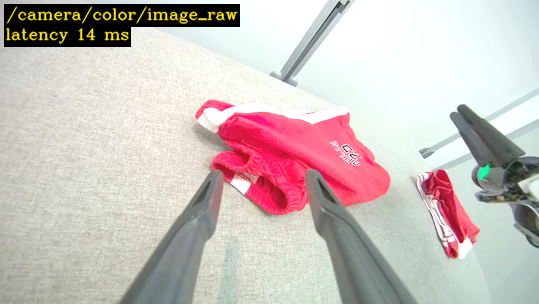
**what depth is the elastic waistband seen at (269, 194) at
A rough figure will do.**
around 23 cm

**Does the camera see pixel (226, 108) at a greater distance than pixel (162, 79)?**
no

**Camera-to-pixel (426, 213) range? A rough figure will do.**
around 41 cm

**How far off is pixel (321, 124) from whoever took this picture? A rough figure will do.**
around 33 cm

